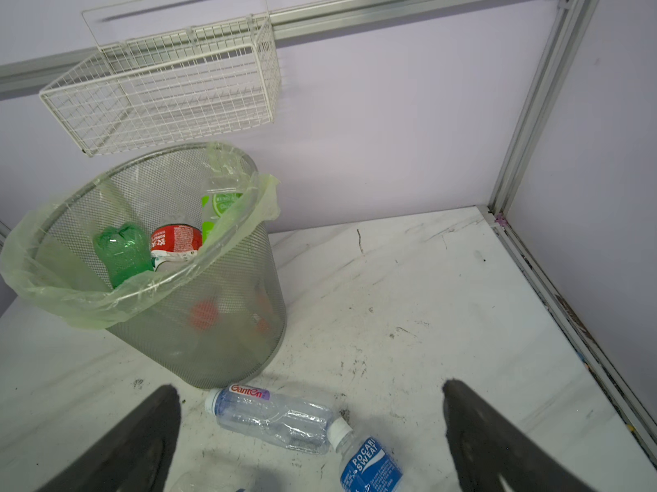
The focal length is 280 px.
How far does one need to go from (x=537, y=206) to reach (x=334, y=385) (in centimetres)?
51.0

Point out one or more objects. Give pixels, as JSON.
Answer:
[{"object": "clear bottle", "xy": [272, 417]}]

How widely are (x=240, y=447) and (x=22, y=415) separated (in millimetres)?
398

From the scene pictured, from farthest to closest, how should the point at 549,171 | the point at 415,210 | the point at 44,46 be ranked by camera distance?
the point at 415,210 → the point at 549,171 → the point at 44,46

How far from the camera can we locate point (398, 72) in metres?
0.474

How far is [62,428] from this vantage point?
0.419 meters

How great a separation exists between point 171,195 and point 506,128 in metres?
0.629

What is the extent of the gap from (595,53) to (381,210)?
407mm

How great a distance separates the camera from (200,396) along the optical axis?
439mm

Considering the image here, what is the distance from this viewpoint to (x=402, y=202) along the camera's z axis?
666 mm

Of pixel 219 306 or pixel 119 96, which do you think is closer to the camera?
pixel 219 306

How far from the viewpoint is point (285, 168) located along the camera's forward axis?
0.577m

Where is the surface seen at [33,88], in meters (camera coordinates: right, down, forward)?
(-0.507, -0.253, 0.425)

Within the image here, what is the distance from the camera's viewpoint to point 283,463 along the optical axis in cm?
37.8

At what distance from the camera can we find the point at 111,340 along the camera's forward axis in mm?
516

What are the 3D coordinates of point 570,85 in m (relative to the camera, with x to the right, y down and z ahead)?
(0.386, -0.242, 0.469)

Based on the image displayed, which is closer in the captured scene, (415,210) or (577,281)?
(577,281)

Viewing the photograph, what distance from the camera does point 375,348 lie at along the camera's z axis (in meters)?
0.467
